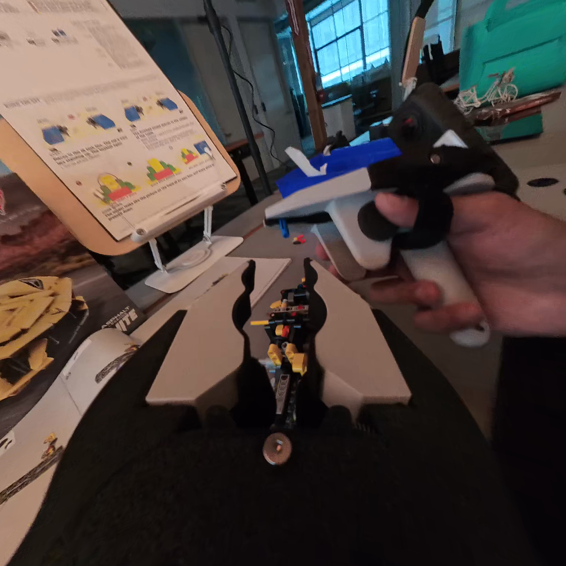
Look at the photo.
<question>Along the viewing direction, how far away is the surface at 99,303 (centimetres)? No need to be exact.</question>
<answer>Approx. 37cm</answer>
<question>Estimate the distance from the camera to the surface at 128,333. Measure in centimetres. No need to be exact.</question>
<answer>Approx. 41cm</answer>
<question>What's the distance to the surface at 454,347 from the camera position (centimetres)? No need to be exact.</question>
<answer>Approx. 22cm</answer>
